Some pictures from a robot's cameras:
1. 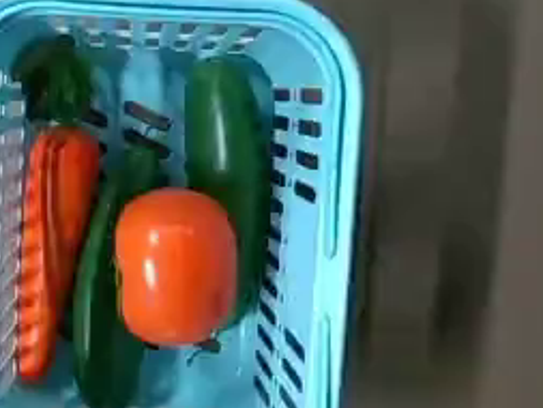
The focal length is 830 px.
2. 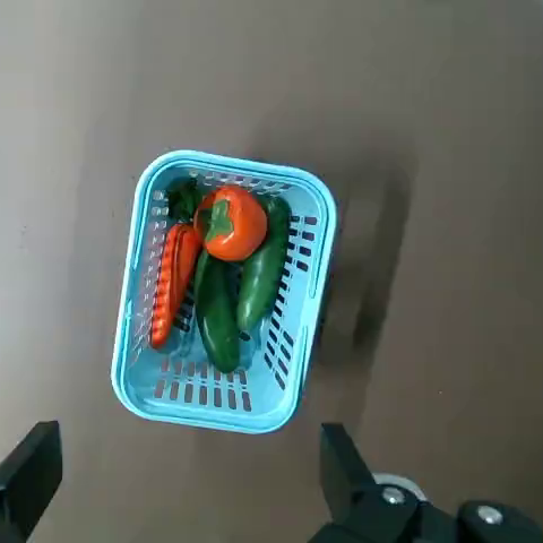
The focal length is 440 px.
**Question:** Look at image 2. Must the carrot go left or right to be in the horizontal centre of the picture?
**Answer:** Right.

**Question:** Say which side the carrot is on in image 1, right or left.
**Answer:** Left.

